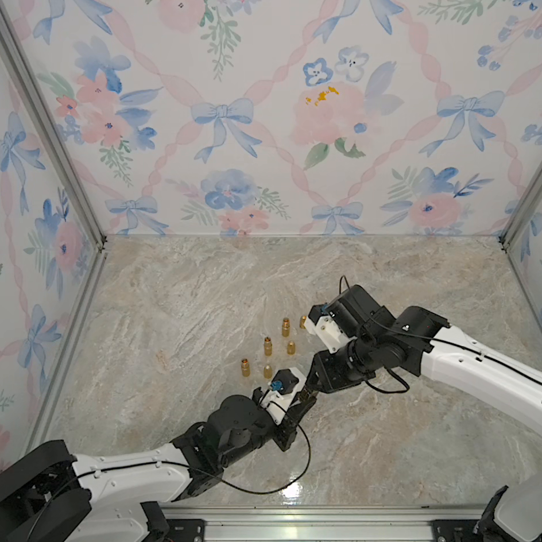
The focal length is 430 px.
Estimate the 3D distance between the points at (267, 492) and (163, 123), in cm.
81.6
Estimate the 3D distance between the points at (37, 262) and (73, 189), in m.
0.234
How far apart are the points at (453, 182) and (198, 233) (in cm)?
71.5
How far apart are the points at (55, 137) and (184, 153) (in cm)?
29.3
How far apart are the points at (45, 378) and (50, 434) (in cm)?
16.2
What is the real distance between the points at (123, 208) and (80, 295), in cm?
26.4
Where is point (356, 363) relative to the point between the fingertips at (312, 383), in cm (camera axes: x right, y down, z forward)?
5.7, -6.1, -12.1
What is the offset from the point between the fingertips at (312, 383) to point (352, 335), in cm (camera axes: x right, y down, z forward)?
4.8, -10.6, -14.2
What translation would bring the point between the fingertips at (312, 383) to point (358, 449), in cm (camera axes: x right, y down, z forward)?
10.0, 15.3, 8.7
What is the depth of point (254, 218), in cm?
122.2
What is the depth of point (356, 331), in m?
0.607
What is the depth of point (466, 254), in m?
1.203
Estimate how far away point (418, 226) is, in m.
1.249
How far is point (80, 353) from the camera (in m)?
1.003
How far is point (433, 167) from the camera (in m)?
1.095
